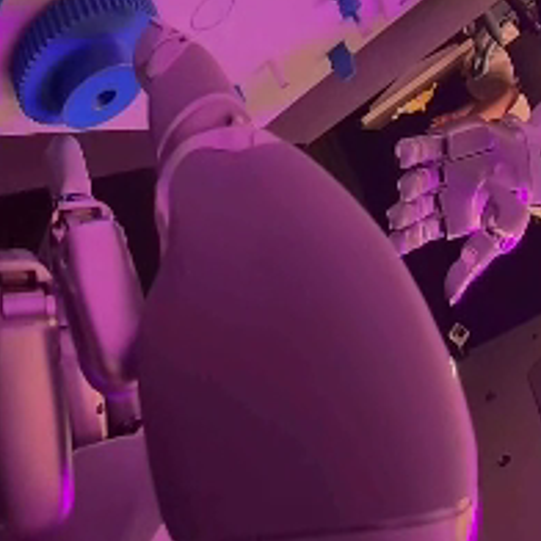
Measured from the camera, the surface at (84, 26) is 9 cm away.
Measured from the camera, the surface at (478, 78) sits behind the surface at (222, 4) by 139 cm.
Looking through the camera, the surface at (478, 376) is about 238 cm away.
The distance between the lens and the surface at (299, 56) is 27 cm.
